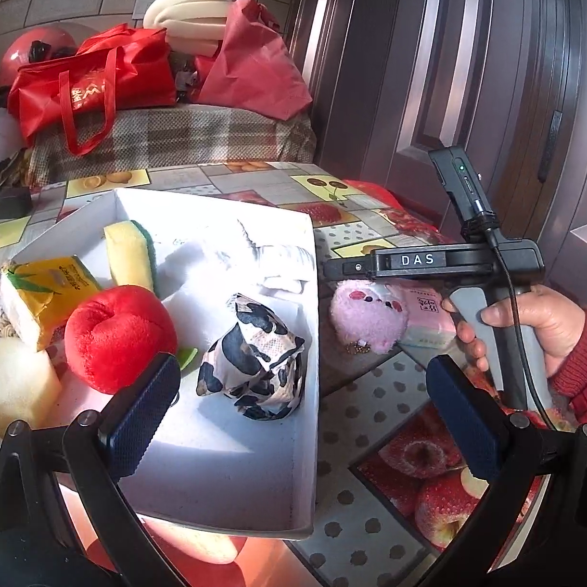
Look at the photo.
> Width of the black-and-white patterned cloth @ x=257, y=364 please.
About 2.1 inches, judging by the image.
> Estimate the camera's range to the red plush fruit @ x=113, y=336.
5.0 inches, roughly.
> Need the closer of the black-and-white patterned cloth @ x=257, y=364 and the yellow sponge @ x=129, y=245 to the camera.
The closer one is the black-and-white patterned cloth.
